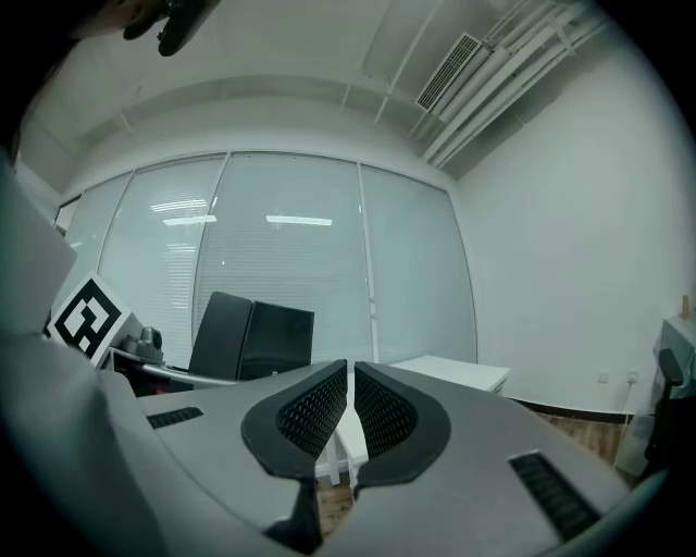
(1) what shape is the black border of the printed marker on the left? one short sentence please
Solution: it's a square, tilted so it looks like a diamond.
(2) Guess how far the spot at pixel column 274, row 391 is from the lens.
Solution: approx. 6.1 cm
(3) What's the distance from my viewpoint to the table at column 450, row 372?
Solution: approx. 67.8 cm
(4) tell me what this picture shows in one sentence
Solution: a fisheye view over a gripper's two dark textured fingers, looking into a white-walled room with large glass panels, a black monitor-like screen and some white furniture.
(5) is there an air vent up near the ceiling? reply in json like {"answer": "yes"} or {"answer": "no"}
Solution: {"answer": "yes"}
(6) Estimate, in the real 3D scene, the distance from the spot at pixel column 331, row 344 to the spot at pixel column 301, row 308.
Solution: approx. 26.7 cm
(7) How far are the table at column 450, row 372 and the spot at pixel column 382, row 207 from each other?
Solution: approx. 119.5 cm
